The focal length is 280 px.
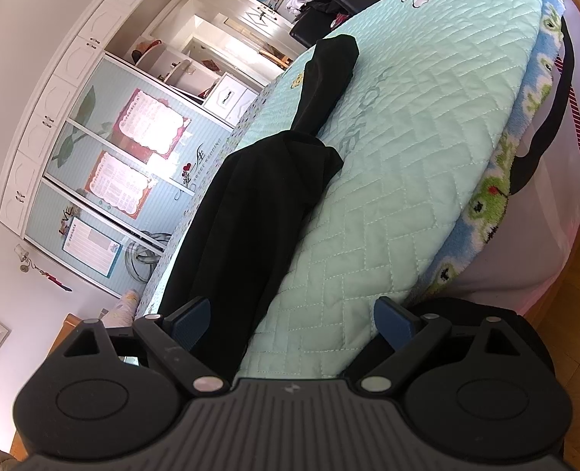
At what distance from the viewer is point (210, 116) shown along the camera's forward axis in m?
2.47

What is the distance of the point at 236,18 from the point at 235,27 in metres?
0.26

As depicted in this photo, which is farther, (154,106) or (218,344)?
(154,106)

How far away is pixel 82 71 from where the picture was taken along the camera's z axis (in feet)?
6.19

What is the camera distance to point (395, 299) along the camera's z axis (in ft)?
0.51

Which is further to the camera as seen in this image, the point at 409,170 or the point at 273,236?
the point at 273,236

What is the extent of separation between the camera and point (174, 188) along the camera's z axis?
259.7 cm

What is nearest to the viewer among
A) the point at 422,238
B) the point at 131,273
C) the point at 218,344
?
the point at 422,238

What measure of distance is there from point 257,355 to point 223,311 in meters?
0.05

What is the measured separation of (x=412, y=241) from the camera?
0.524 ft

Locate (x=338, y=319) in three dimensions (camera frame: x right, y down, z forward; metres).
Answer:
(0.031, 0.053, 0.176)

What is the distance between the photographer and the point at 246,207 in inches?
9.36

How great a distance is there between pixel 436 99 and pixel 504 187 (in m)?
0.08

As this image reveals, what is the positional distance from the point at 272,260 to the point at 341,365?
0.11 m

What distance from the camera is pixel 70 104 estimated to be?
1.96 meters

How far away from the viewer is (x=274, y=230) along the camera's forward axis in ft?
0.80

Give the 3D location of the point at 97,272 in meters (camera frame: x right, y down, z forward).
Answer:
(-2.078, 0.409, 2.573)

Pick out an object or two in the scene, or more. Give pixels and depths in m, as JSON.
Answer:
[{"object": "bedspread", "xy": [389, 213], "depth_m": 0.178}, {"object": "frog-print blanket", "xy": [496, 183], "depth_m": 0.147}]
